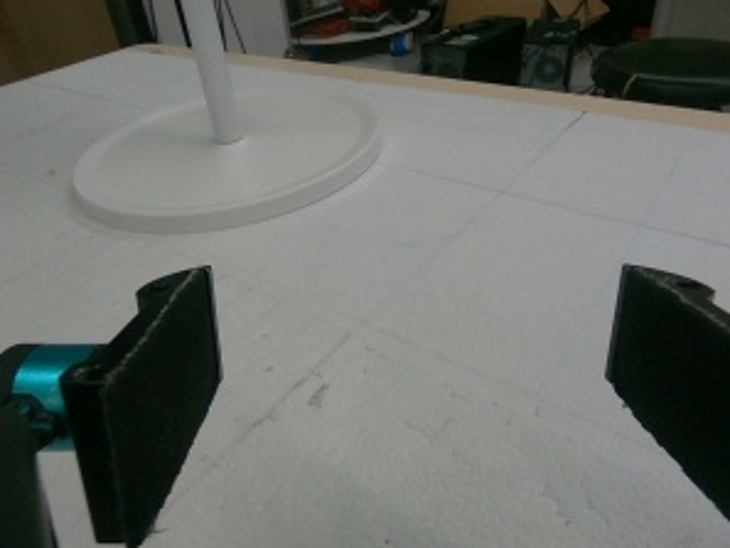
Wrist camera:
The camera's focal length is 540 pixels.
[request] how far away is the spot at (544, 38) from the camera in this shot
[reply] 1.627 m.
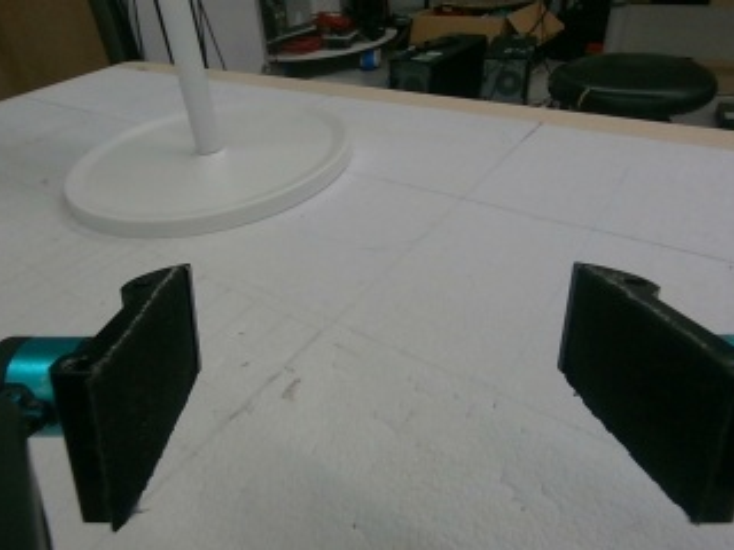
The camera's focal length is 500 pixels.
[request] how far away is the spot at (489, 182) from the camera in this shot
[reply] 0.310 m.
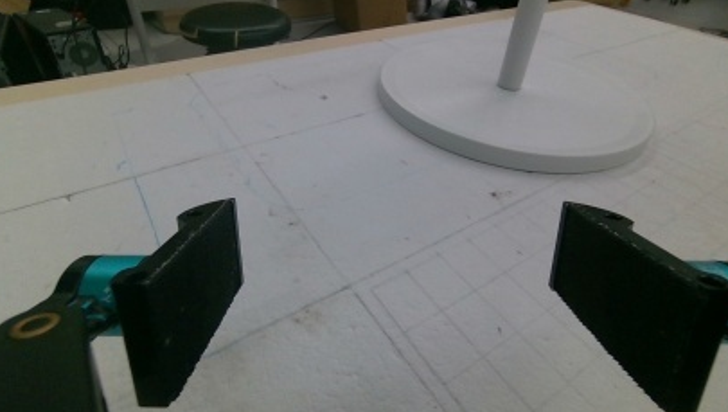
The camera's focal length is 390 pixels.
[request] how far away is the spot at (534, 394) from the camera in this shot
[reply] 0.139 m.
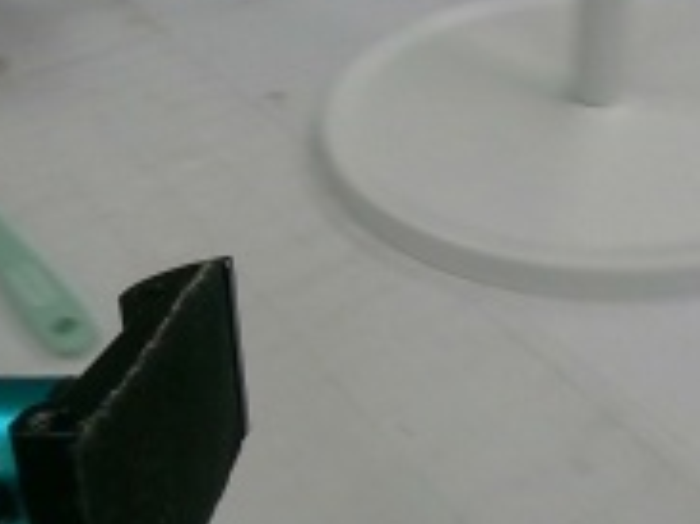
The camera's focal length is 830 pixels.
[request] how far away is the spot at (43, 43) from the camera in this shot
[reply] 0.434 m.
